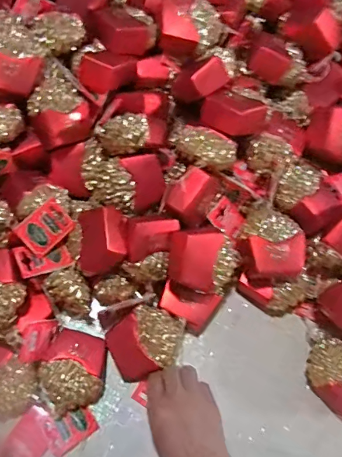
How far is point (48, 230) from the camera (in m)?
0.495
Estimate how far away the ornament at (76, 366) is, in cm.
49.3
